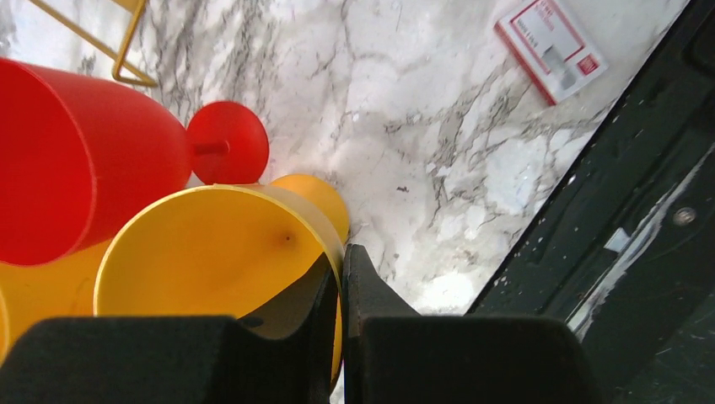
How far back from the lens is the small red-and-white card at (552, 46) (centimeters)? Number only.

23.2

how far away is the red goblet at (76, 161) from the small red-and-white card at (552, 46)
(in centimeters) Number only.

28.5

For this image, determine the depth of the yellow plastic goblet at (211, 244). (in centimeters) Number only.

15.7

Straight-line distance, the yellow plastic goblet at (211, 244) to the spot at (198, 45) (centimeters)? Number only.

20.7

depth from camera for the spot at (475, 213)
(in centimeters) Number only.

27.3

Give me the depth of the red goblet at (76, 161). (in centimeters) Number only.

18.6

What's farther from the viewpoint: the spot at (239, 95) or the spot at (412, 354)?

spot at (239, 95)

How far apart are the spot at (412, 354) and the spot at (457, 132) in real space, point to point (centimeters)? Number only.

25.2

